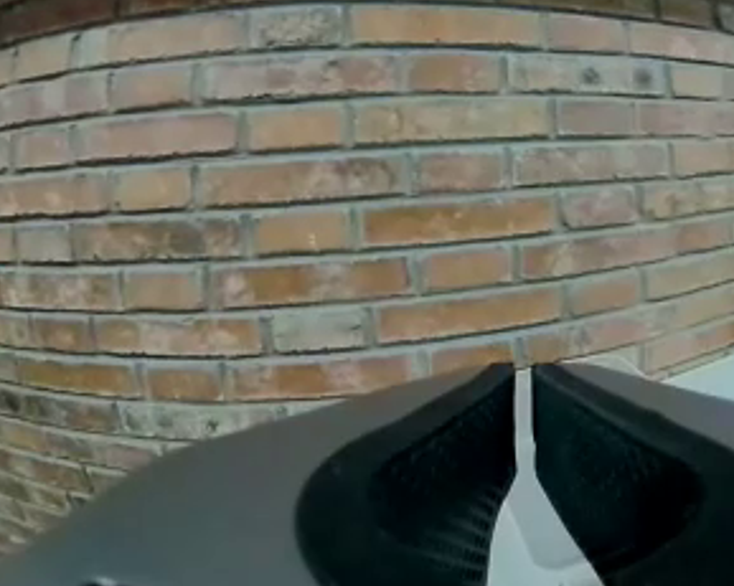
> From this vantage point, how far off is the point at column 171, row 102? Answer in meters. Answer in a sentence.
From the lens, the point at column 171, row 102 is about 0.410 meters away.
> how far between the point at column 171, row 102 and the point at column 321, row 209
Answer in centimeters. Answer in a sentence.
In the real scene, the point at column 171, row 102 and the point at column 321, row 209 are separated by 21.1 centimeters, point to point.
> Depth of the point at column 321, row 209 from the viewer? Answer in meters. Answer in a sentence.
The distance between the lens and the point at column 321, row 209 is 0.428 meters.
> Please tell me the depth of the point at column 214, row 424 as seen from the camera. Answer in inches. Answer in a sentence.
Relative to the camera, the point at column 214, row 424 sits at a depth of 20.2 inches.
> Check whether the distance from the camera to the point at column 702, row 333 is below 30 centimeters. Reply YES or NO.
NO
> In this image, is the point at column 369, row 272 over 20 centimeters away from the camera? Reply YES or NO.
YES
